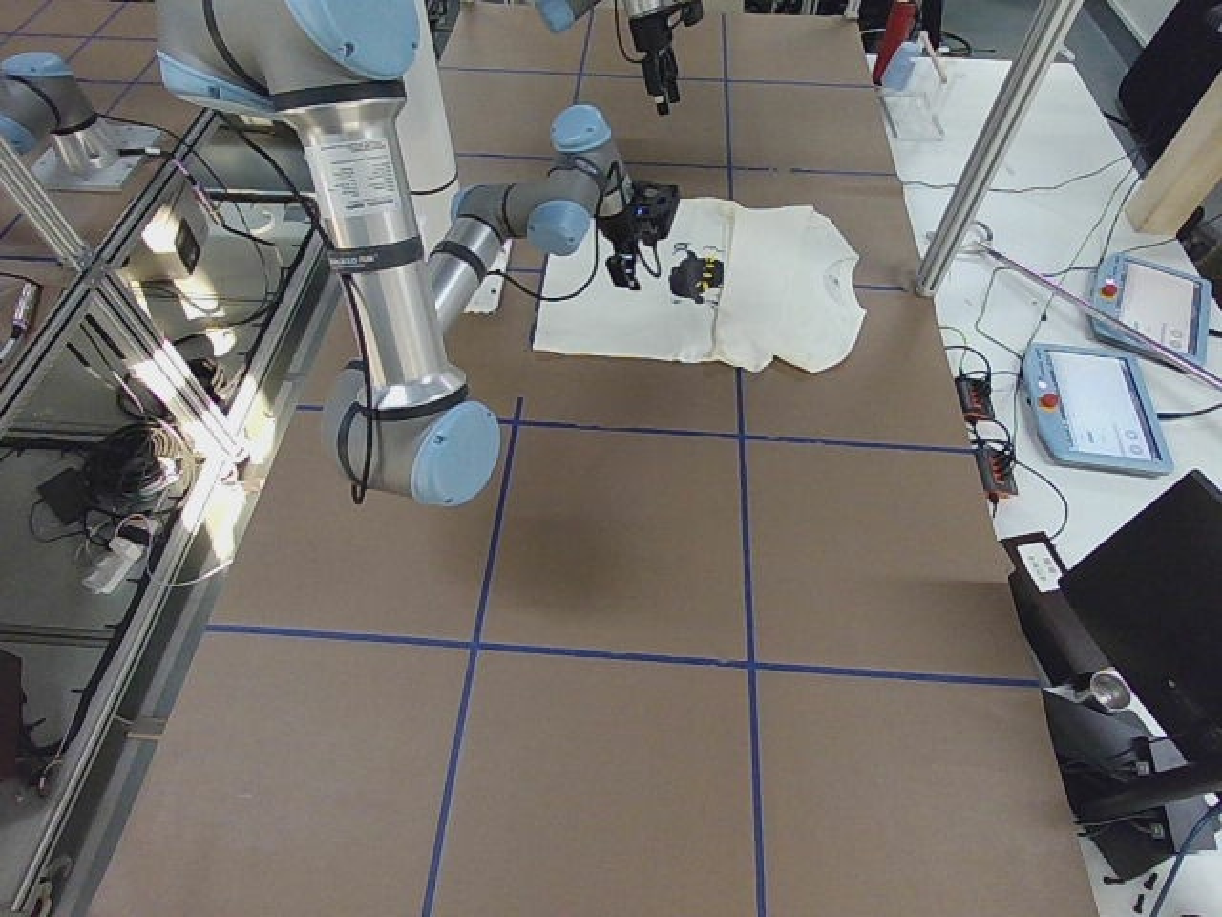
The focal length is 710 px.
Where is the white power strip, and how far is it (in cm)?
(121, 554), 184.4 cm
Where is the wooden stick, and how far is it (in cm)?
(923, 35), 193.8 cm
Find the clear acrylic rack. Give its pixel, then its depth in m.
(913, 90), 1.917 m
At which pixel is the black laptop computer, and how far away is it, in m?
(1148, 600), 0.870 m
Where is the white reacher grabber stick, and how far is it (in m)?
(978, 235), 1.709 m
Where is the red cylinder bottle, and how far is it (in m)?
(900, 29), 1.972 m
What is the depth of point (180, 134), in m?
1.82
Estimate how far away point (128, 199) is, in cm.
165.2
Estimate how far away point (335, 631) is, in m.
1.03
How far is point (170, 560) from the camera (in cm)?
188.6
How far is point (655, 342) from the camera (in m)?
1.36
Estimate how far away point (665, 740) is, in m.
0.95
